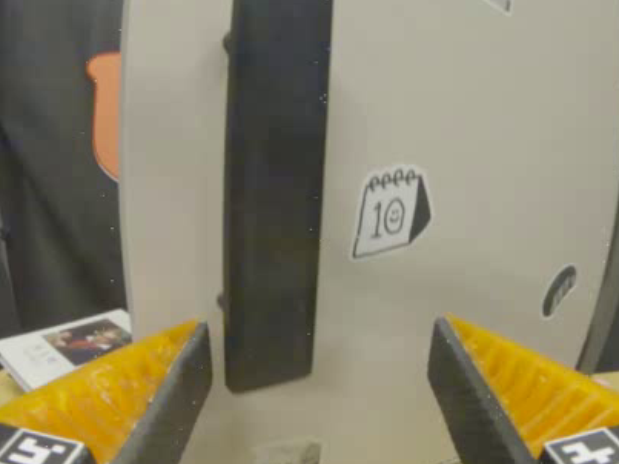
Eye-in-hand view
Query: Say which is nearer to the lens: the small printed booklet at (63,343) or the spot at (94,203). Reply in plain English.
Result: The small printed booklet at (63,343), it seems.
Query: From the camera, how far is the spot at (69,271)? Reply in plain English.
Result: Roughly 99.6 centimeters.
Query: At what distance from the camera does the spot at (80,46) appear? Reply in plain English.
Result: Close to 84.2 centimeters.
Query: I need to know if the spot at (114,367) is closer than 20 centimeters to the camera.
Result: Yep.
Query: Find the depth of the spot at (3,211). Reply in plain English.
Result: It's roughly 96.2 centimeters from the lens.
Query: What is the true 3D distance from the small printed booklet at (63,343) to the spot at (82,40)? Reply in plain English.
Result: I'd say 65.5 centimeters.
